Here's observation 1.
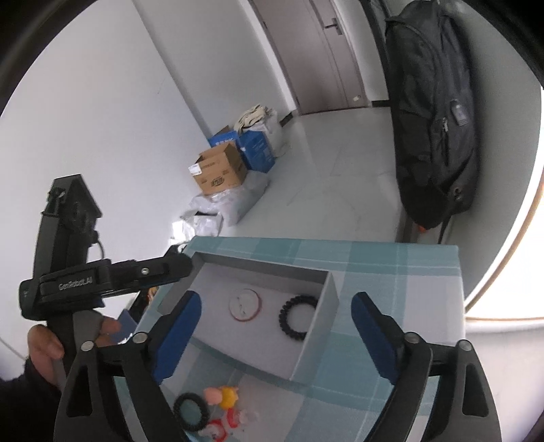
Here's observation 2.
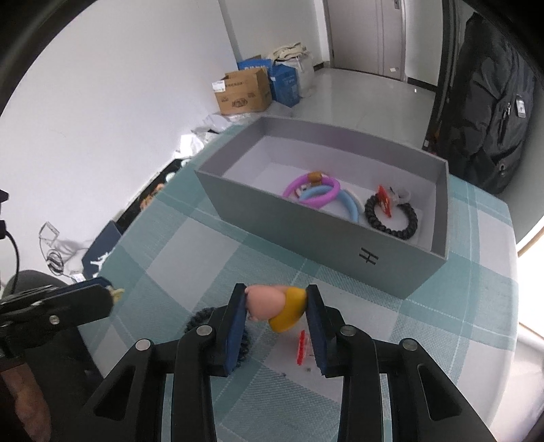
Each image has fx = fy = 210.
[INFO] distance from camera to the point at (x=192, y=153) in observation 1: 1130 mm
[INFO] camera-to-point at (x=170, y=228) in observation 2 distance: 201 mm
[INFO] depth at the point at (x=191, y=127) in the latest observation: 933 mm
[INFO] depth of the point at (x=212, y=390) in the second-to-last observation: 158 mm
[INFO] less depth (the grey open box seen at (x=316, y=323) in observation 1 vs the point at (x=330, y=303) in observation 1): the grey open box seen at (x=316, y=323) in observation 1
